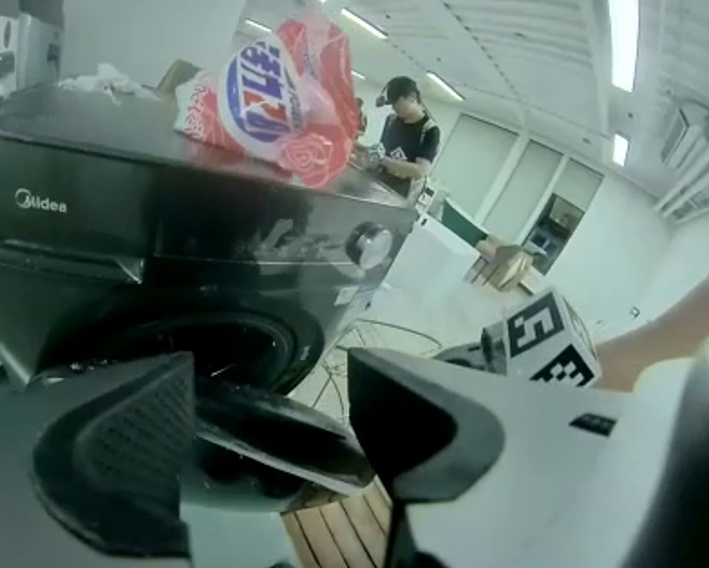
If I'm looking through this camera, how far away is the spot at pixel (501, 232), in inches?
About 202.9 in from the camera.
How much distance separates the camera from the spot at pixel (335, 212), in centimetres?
Estimated at 30.9 cm.
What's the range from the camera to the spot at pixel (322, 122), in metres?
Maybe 0.245 m.
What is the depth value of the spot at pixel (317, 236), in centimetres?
I'd estimate 31.6 cm.
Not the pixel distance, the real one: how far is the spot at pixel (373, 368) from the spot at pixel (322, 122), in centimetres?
Somewhere around 24.8 cm.
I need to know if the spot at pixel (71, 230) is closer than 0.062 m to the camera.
No.
